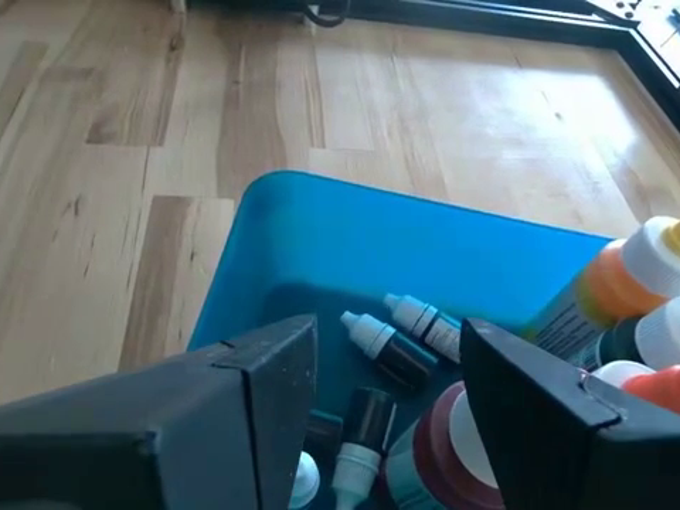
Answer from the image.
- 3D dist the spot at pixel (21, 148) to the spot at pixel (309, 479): 24.7 cm.
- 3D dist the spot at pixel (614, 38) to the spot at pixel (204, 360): 52.4 cm.
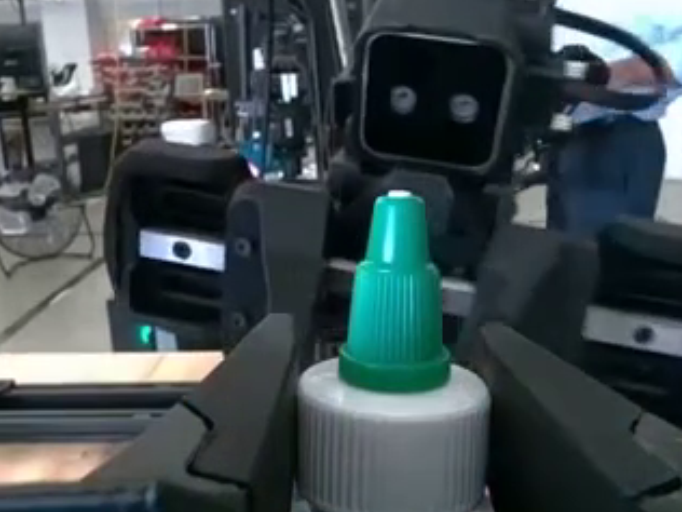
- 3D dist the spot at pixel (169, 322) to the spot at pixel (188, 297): 1.1 cm.
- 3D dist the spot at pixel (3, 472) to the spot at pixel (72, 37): 522.2 cm.
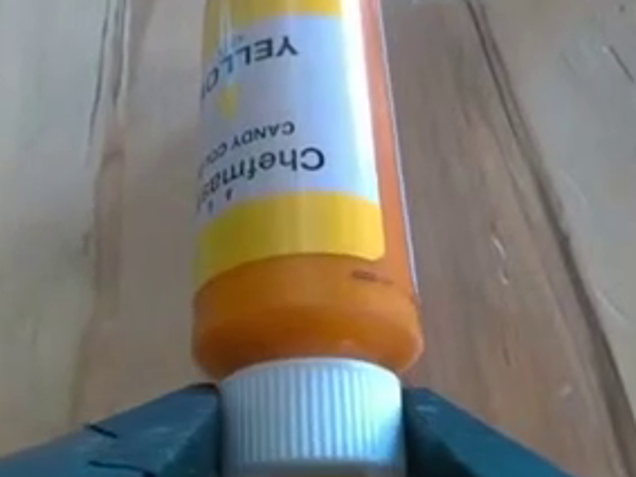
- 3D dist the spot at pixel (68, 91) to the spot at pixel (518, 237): 10.7 cm.
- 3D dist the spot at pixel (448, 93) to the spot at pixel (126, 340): 9.3 cm.
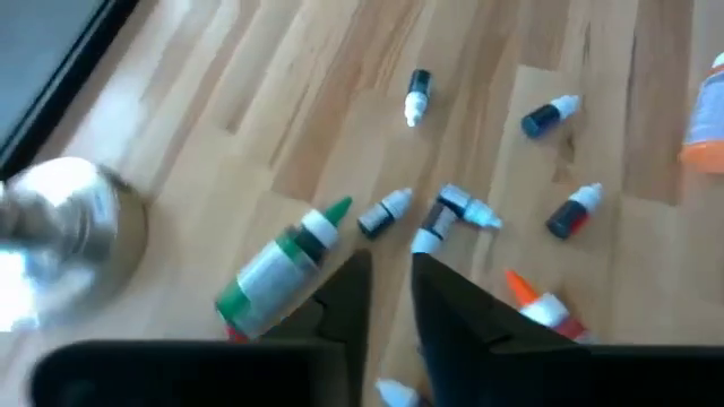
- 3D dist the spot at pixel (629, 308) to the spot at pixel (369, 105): 25.0 cm.
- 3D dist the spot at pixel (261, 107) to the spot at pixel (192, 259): 14.8 cm.
